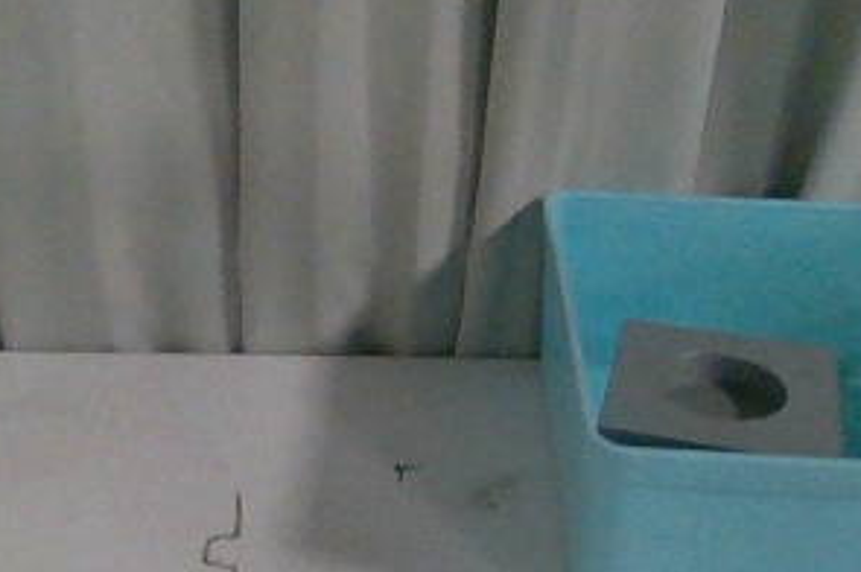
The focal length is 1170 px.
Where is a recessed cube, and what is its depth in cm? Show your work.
Location: (687, 386)
Opposite edges: (612, 378), (840, 411)
Apparent size = sqrt((840 - 612)**2 + (411 - 378)**2) = 230 px
True size ~ 8.9 cm
Depth = focal length * true size / apparent size = 1170 * 8.9 / 230 = 45.3 cm
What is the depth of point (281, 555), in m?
0.514
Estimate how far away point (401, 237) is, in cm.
61.3
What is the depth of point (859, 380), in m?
0.629
